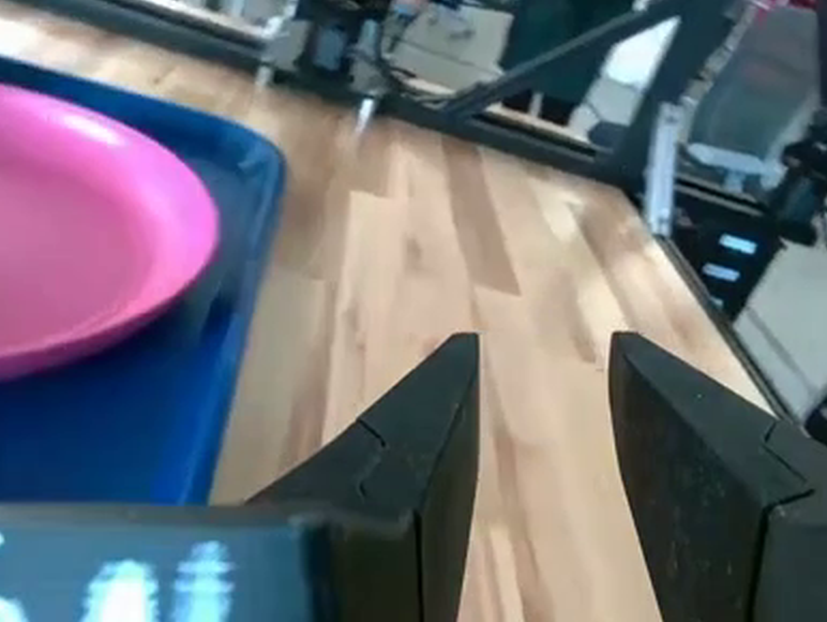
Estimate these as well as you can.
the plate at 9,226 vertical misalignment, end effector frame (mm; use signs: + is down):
56
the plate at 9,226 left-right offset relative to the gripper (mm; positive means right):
-257
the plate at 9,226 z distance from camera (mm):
353
